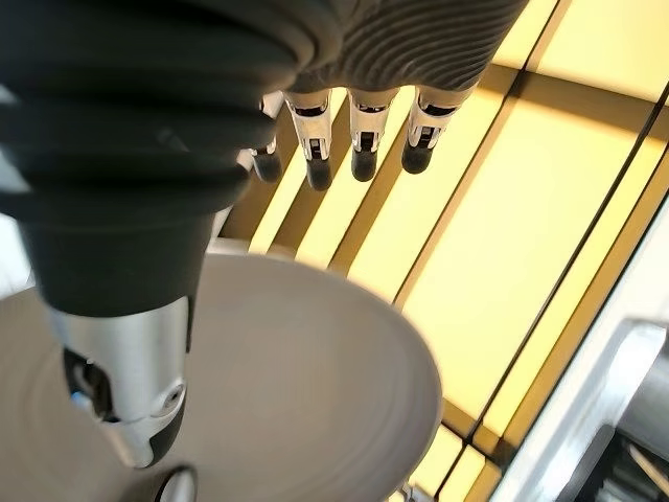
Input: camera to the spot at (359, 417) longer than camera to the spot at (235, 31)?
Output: yes
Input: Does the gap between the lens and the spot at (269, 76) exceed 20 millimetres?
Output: yes
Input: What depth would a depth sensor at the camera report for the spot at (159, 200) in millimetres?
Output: 52
